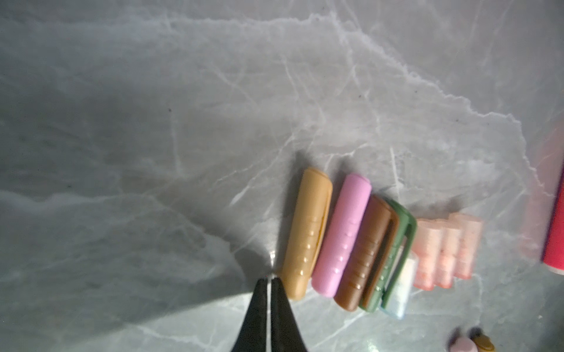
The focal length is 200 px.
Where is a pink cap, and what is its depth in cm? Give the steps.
Location: (347, 214)
Endpoints: (320, 294), (361, 176)
Span in pixels = sqrt((361 - 320)^2 + (294 - 176)^2) = 125 px
Physical span: about 5.7 cm
Depth = focal length * physical span / span in pixels = 200 * 5.7 / 125 = 9.1 cm
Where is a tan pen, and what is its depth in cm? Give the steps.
Location: (316, 186)
Endpoints: (291, 298), (320, 171)
Span in pixels = sqrt((320 - 291)^2 + (298 - 171)^2) = 130 px
Physical span: about 5.6 cm
Depth = focal length * physical span / span in pixels = 200 * 5.6 / 130 = 8.6 cm
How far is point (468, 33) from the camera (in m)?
0.103
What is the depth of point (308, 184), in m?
0.088
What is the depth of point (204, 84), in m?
0.076
